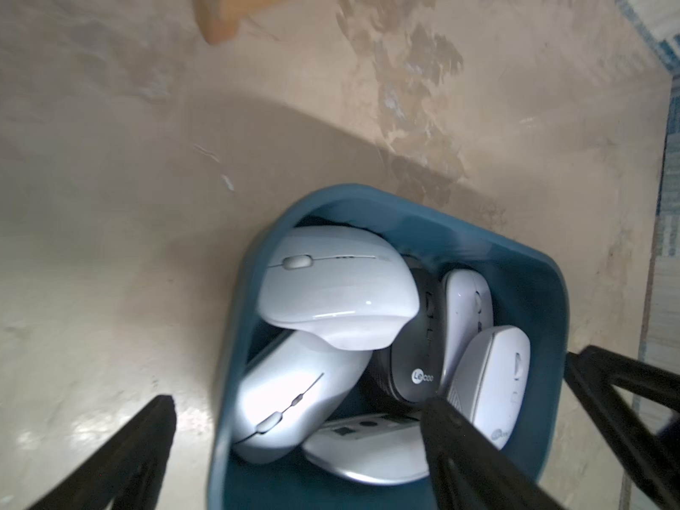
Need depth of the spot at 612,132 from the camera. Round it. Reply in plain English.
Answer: In this image, the depth of the spot at 612,132 is roughly 41 cm.
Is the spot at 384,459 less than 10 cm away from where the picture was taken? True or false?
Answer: false
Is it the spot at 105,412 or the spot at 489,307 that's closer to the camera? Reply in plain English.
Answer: Of the spot at 105,412 and the spot at 489,307, the lower depth value goes to the spot at 105,412.
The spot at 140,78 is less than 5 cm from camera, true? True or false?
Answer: false
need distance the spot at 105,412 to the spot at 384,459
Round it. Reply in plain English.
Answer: distance from the spot at 105,412 to the spot at 384,459 is roughly 15 cm
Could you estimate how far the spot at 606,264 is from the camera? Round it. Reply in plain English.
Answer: The image puts the spot at 606,264 at a depth of 42 cm.
